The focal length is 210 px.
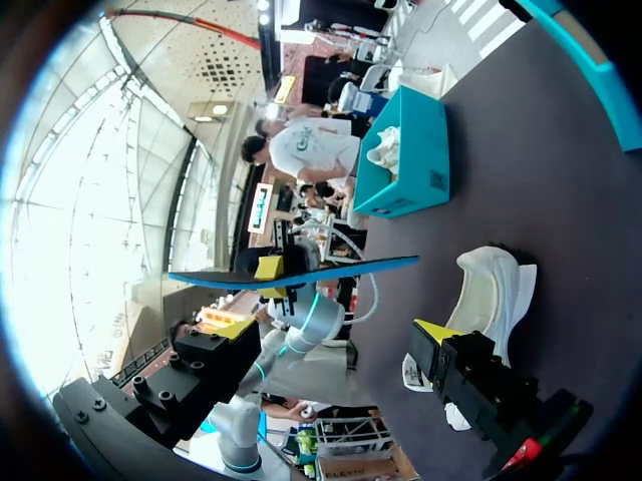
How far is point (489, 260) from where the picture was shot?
7.93 inches

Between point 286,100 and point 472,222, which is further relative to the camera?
point 286,100

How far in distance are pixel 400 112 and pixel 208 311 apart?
5.99m

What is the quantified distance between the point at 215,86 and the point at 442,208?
7064 millimetres

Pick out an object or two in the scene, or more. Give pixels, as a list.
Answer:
- shoe (493, 291)
- insole (341, 271)

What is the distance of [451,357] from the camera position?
2.60 inches

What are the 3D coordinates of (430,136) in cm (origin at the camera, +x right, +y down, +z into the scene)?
(22.5, -26.0, 41.5)

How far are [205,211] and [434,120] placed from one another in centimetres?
709.7

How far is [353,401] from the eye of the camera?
0.81 metres

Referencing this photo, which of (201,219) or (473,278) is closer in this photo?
(473,278)

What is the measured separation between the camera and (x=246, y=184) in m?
7.13

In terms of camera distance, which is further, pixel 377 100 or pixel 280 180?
pixel 280 180

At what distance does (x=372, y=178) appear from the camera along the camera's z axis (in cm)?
76.7

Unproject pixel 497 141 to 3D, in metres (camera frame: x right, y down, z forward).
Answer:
(0.302, -0.196, 0.272)

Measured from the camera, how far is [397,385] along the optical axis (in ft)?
1.58

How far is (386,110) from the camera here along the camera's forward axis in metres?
0.53

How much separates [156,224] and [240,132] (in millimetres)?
3843

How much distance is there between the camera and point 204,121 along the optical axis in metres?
4.75
